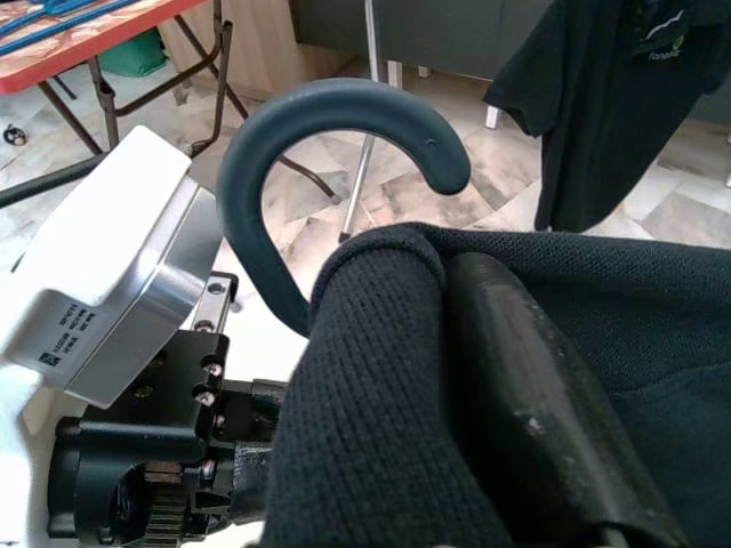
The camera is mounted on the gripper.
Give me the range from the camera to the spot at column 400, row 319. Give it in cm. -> The depth is 6.3 centimeters.
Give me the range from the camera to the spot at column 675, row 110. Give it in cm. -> The depth is 81.4 centimeters.
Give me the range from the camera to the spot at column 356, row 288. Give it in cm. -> The depth is 6.7 centimeters.
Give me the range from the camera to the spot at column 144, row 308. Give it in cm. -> The depth is 9.3 centimeters.
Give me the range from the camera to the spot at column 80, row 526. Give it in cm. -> The depth is 11.8 centimeters.
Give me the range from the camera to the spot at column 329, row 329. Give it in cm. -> The depth is 6.4 centimeters.
